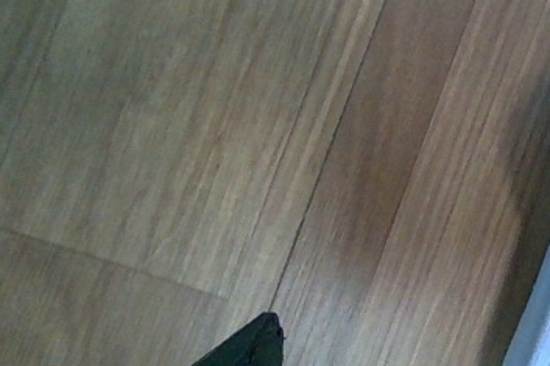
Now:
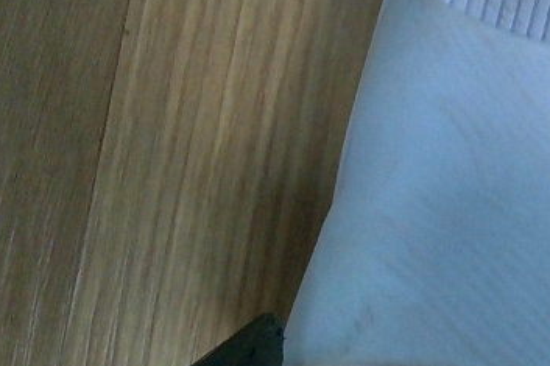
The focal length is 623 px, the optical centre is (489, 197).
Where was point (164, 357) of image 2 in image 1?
[467, 195]
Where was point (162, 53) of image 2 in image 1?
[498, 10]
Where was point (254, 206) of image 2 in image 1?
[538, 113]
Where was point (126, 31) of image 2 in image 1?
out of view
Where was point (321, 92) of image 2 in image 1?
out of view
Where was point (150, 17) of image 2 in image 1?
out of view
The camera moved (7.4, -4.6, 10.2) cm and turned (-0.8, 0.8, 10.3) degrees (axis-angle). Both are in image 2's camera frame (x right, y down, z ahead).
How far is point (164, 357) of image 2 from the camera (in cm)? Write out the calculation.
In image 1: (467, 195)
Lens distortion: small
Corrected for the turn = (467, 195) rotated by (0.8, -0.8, -10.3) degrees = (458, 191)
Shift in x = 458 - 164 = 294 px
Pixels from centre = 458 - 489 = -31 px
Depth = (focal length · move right - pixels from centre · move ahead) / shift = (623 · 7.4 - (-31) · 10.2) / 294 = (4610.2 - (-316.2)) / 294 = 4926.4 / 294 = 16.8 cm
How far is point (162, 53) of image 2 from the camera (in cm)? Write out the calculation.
In image 1: (498, 10)
Lens distortion: small
Corrected for the turn = (498, 10) rotated by (0.8, -0.8, -10.3) degrees = (455, 3)
Shift in x = 455 - 162 = 293 px
Pixels from centre = 455 - 489 = -34 px
Depth = (focal length · move right - pixels from centre · move ahead) / shift = (623 · 7.4 - (-34) · 10.2) / 293 = (4610.2 - (-346.8)) / 293 = 4957 / 293 = 16.9 cm
